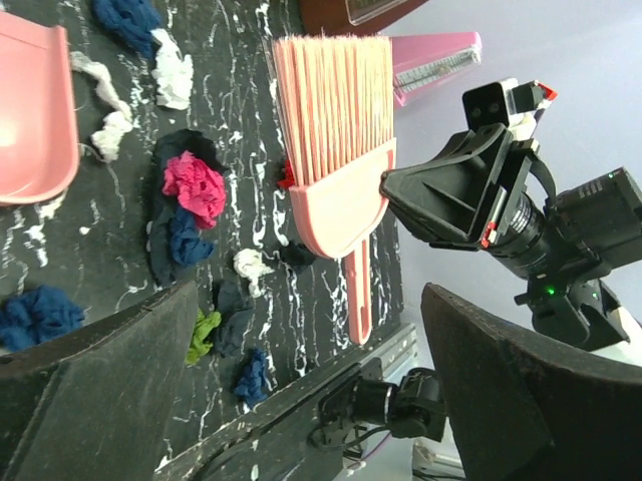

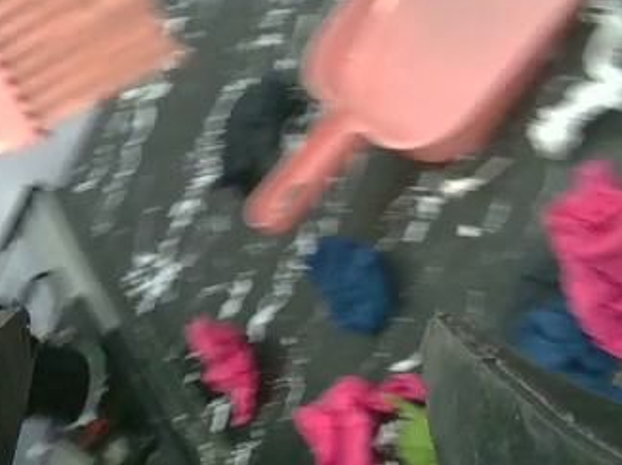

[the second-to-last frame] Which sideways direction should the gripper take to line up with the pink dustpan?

Left.

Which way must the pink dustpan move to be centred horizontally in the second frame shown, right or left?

Left.

